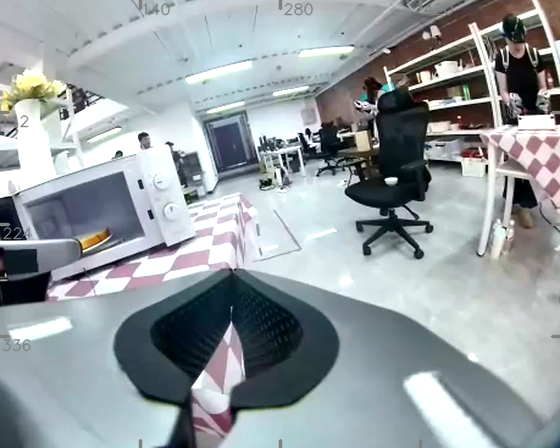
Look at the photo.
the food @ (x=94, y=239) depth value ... 0.32 meters.
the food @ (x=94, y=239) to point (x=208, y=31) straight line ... 3.08 meters.
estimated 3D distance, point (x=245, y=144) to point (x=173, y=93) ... 2.39 meters.
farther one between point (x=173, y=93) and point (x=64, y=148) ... Point (x=173, y=93).
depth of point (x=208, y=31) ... 1.58 meters.
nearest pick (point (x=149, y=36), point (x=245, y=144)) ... Point (x=149, y=36).
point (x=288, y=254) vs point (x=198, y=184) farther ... Point (x=198, y=184).
